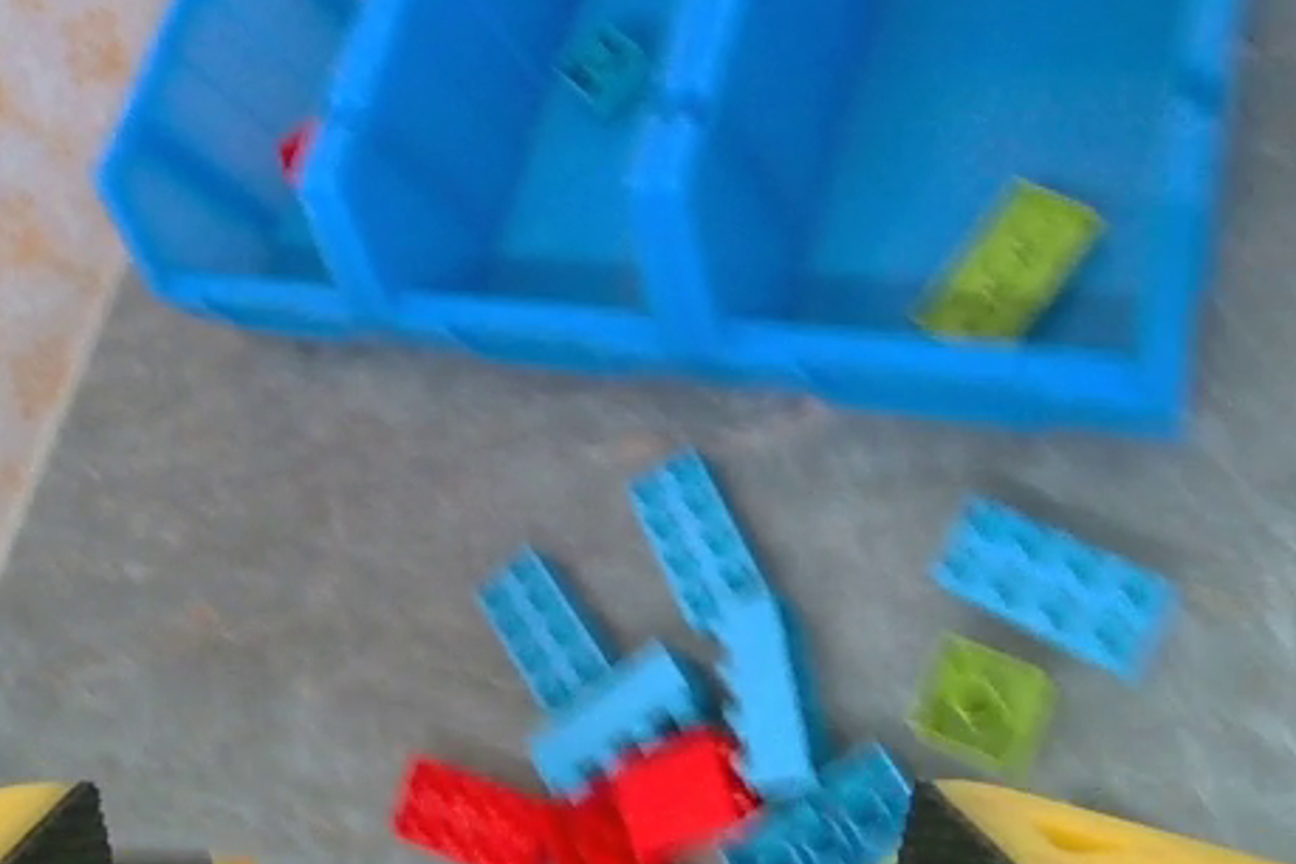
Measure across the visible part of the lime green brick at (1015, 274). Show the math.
Actual span ~ 3.6 cm
Edge pixels: (972, 240), (1052, 303)
Span in pixels = sqrt((1052 - 972)**2 + (303 - 240)**2) = 102 px
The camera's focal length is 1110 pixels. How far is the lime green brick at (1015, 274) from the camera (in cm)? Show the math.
Depth = focal length * actual span / span in pixels = 1110 * 3.6 / 102 = 39.2 cm
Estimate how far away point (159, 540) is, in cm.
58.2
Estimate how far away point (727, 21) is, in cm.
36.3
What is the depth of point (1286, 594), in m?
0.325
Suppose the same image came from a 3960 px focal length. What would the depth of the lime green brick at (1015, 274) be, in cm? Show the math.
Depth = focal length * actual span / span in pixels = 3960 * 3.6 / 102 = 139.8 cm
